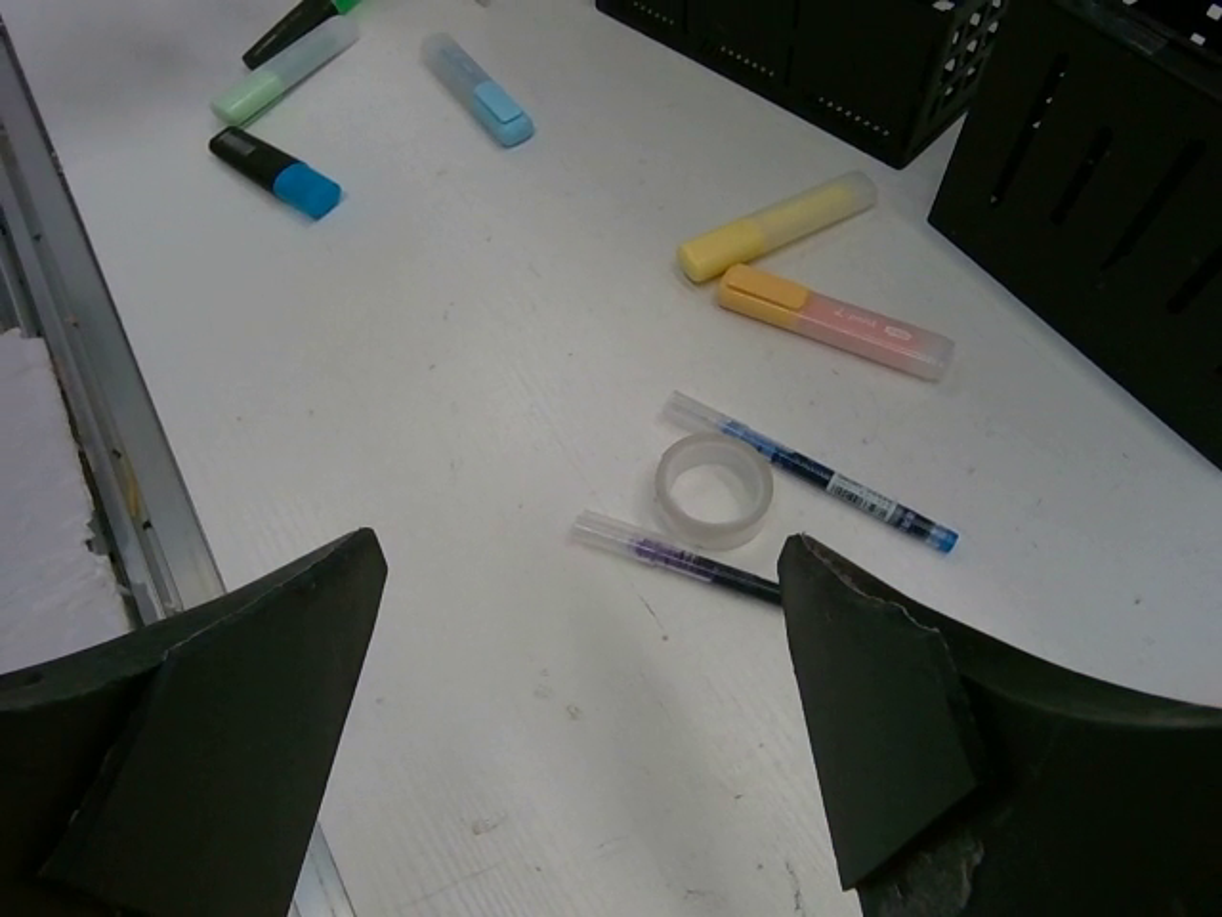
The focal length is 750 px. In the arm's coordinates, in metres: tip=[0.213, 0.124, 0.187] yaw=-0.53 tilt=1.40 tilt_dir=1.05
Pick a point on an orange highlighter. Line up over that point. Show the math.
Orange highlighter: pixel (757, 295)
Spot straight below the gripper: (621, 723)
Offset right in the image ≈ 0.068 m
Offset up in the image ≈ 0.201 m
Image right, in the arm's axes = (cos(yaw), sin(yaw)) = (cos(-0.53), sin(-0.53)) = (0.863, -0.506)
Image up, in the arm's axes = (-sin(yaw), cos(yaw)) = (0.506, 0.863)
Move = offset right × image right + offset up × image up = 0.068 × (0.863, -0.506) + 0.201 × (0.506, 0.863) = (0.160, 0.139) m
New position = tip + move = (0.213, 0.124) + (0.160, 0.139) = (0.373, 0.263) m
Length of the move = √(0.160² + 0.139²) = 0.212 m
Lined up to begin with (within 0.02 m)? 0.212 ≥ 0.02, so no
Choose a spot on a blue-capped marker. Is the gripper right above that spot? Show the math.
Blue-capped marker: pixel (451, 65)
Spot straight below the gripper: (621, 723)
Offset right in the image ≈ -0.111 m
Offset up in the image ≈ 0.407 m
Image right, in the arm's axes = (cos(yaw), sin(yaw)) = (cos(-0.53), sin(-0.53)) = (0.863, -0.506)
Image up, in the arm's axes = (-sin(yaw), cos(yaw)) = (0.506, 0.863)
Move = offset right × image right + offset up × image up = -0.111 × (0.863, -0.506) + 0.407 × (0.506, 0.863) = (0.110, 0.407) m
New position = tip + move = (0.213, 0.124) + (0.110, 0.407) = (0.323, 0.531) m
Length of the move = √(0.110² + 0.407²) = 0.422 m
Lined up (within 0.02 m)? 0.422 ≥ 0.02, so no
